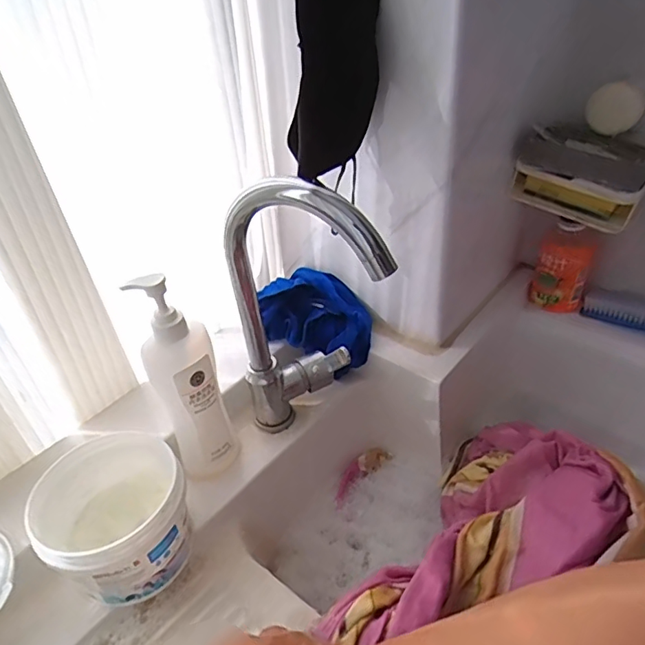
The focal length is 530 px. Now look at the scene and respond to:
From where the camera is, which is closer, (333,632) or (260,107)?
(333,632)

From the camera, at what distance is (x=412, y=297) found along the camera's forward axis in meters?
0.65

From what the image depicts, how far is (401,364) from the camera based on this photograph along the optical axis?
0.65 metres

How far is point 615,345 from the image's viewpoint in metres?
0.68

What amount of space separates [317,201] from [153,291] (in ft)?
0.56

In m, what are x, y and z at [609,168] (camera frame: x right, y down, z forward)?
(0.297, -0.160, 0.550)

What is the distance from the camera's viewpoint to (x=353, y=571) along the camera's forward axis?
1.963 ft

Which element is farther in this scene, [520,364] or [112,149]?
[520,364]

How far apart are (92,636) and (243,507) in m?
0.42

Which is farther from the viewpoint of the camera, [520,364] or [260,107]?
[520,364]

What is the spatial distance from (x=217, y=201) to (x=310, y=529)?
1.385 feet

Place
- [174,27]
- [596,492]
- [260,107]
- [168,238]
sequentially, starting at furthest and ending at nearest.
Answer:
[168,238] → [260,107] → [174,27] → [596,492]

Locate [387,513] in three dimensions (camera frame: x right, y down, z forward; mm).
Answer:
(80, 236, 655)

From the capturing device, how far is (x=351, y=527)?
2.100 ft

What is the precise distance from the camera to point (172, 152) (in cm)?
63.8

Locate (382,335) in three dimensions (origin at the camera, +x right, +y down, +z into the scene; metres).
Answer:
(0.078, 0.017, 0.690)

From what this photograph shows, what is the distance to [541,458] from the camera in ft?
1.93

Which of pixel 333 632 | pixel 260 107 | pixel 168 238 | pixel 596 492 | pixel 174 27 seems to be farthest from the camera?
pixel 168 238

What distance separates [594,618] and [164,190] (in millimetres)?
608

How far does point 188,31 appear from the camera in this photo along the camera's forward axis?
0.56m

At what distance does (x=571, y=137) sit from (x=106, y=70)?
0.54 meters

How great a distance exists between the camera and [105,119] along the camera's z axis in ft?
2.04

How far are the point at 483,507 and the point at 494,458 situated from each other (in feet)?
0.20
